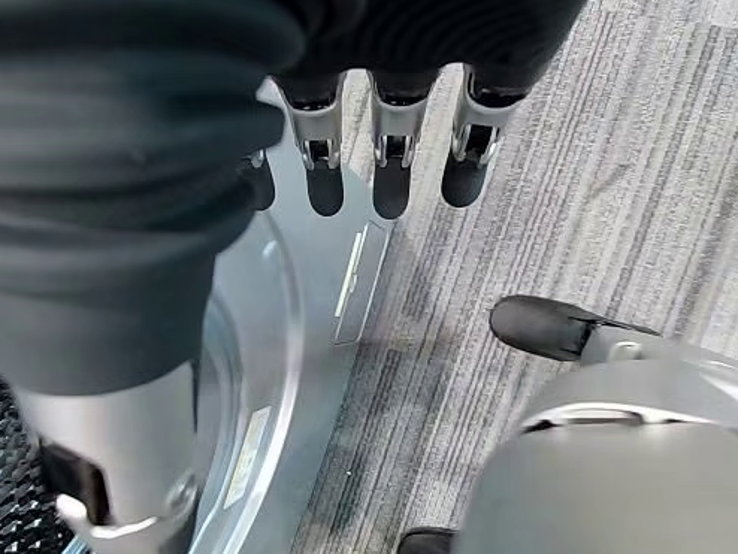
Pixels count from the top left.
Ranking pixel column 534, row 312 and pixel column 239, row 250 by depth, the farther comes out as pixel column 534, row 312.
Out of pixel column 230, row 265 and pixel column 532, row 203, closest to the camera is pixel column 230, row 265.
Between pixel column 684, row 29 and pixel column 684, row 477, the one that lies farther from the camera is pixel column 684, row 29.
Relative to the camera, pixel column 520, row 386 sits at a depth of 59 centimetres.
